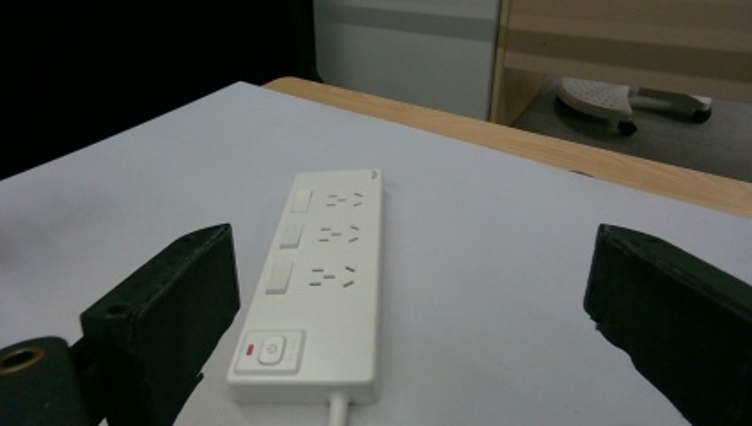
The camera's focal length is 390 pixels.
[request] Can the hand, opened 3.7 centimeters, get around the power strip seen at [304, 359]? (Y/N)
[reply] N
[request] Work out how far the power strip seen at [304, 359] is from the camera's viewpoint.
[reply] 8.8 inches
